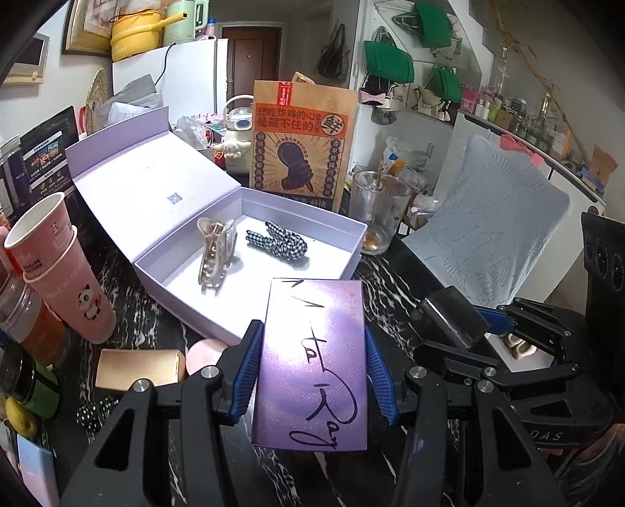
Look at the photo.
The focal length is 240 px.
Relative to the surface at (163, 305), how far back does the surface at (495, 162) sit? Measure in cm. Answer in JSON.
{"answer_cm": 32.8}
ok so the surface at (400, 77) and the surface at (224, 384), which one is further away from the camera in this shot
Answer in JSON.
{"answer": "surface at (400, 77)"}
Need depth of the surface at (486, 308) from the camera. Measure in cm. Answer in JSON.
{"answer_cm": 14.9}
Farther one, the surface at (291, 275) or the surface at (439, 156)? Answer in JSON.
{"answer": "surface at (439, 156)"}
